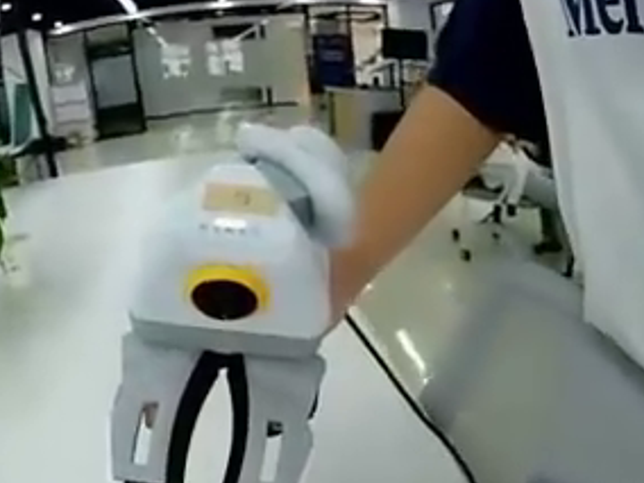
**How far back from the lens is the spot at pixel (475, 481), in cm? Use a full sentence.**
In camera coordinates, the spot at pixel (475, 481) has a depth of 35.6 cm.

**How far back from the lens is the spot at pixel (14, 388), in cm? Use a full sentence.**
In camera coordinates, the spot at pixel (14, 388) has a depth of 43.5 cm.

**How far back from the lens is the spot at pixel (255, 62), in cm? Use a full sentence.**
In camera coordinates, the spot at pixel (255, 62) has a depth of 572.2 cm.

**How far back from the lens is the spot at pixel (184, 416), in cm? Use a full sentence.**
In camera coordinates, the spot at pixel (184, 416) has a depth of 18.1 cm.

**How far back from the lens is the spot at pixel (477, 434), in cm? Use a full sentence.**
In camera coordinates, the spot at pixel (477, 434) has a depth of 38.9 cm.

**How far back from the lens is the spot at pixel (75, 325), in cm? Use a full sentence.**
In camera coordinates, the spot at pixel (75, 325) has a depth of 57.2 cm.

